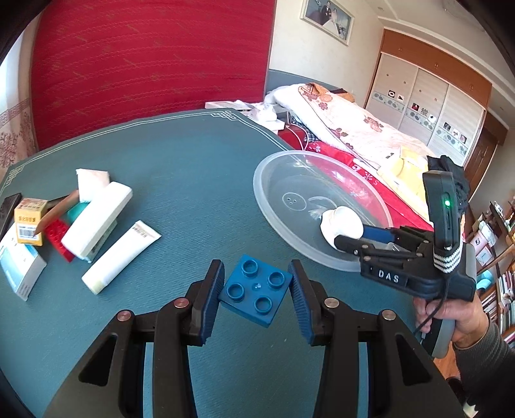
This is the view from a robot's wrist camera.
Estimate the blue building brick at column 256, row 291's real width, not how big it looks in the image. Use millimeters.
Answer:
It's about 32 mm across.
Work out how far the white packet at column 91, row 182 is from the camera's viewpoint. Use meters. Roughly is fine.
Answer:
Somewhere near 0.21 m.
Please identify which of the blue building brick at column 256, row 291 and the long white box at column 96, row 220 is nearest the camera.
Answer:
The blue building brick, it seems.
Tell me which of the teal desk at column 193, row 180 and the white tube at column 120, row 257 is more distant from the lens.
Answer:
The teal desk is the farther one.
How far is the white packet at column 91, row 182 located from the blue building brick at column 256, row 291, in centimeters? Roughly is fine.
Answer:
approx 28 cm
